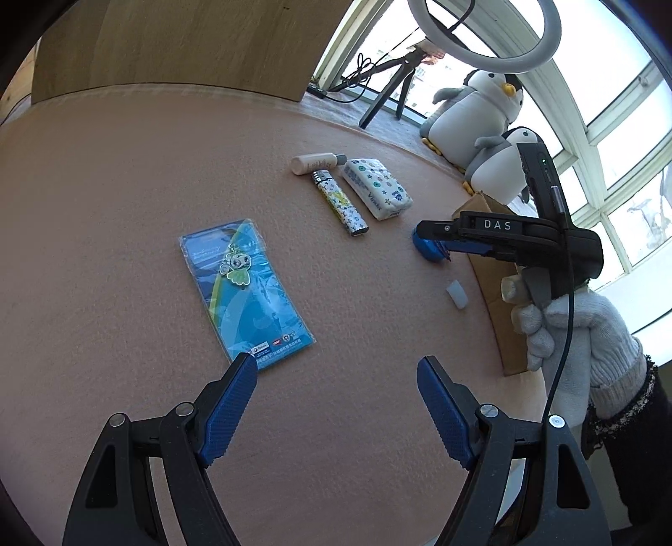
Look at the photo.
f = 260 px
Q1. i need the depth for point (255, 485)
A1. Somewhere near 11.7 cm.

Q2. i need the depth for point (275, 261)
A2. Somewhere near 19.5 cm.

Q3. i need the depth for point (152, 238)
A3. Somewhere near 15.4 cm.

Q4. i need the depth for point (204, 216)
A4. Somewhere near 18.2 cm.

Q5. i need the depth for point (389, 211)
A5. Somewhere near 25.9 cm.

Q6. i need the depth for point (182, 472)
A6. Somewhere near 4.4 cm.

